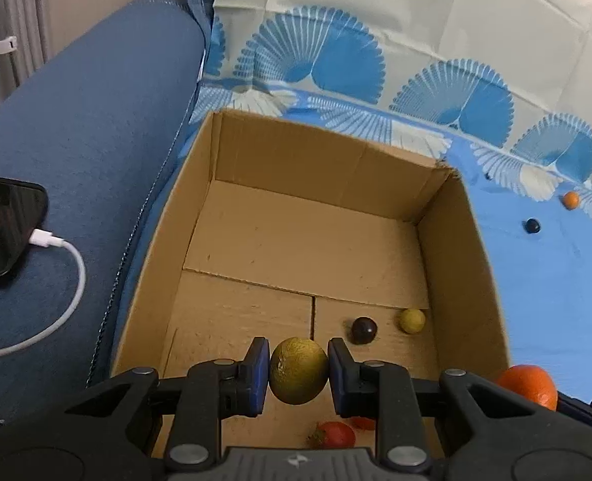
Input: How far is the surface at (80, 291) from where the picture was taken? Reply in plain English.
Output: The surface at (80, 291) is at a depth of 0.178 m.
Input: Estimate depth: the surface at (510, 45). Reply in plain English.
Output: In this image, the depth of the surface at (510, 45) is roughly 0.542 m.
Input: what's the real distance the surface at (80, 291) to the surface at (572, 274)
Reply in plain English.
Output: The surface at (80, 291) and the surface at (572, 274) are 0.684 m apart.
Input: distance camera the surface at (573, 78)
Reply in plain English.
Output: Relative to the camera, the surface at (573, 78) sits at a depth of 0.562 m.
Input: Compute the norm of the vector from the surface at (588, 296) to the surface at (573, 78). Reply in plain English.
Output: From the surface at (588, 296) to the surface at (573, 78) it is 0.454 m.
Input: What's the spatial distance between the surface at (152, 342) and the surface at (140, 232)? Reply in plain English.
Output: As the crow flies, the surface at (152, 342) to the surface at (140, 232) is 0.137 m.
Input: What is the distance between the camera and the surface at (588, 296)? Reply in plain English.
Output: From the look of it, the surface at (588, 296) is 0.487 m from the camera.
